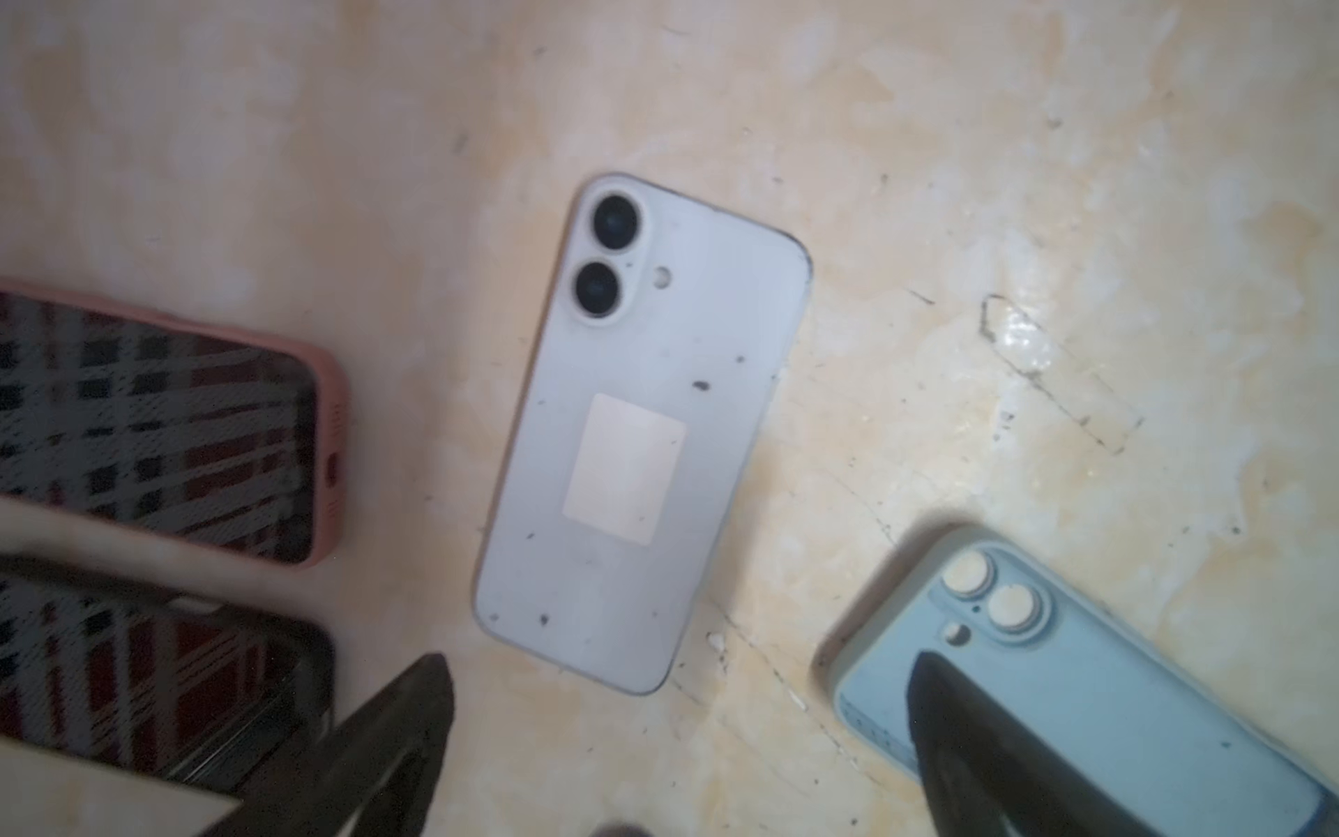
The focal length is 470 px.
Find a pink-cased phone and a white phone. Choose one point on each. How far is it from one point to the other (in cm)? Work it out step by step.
Pink-cased phone: at (182, 427), depth ≈ 16.0 cm
White phone: at (642, 434), depth ≈ 15.0 cm
Gap in the image plane ≈ 15.8 cm
Depth gap = 16.0 − 15.0 = 1.0 cm
Straight-line distance = √(gap in the image plane² + depth gap²) = √(15.8² + 1.0²) = 15.8 cm
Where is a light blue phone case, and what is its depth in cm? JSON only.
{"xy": [1072, 696], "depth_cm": 14.6}
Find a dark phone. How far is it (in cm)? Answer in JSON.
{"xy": [145, 689], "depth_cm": 18.1}
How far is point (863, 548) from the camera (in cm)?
14.9
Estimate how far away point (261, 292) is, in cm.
15.8
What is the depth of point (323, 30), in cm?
14.1
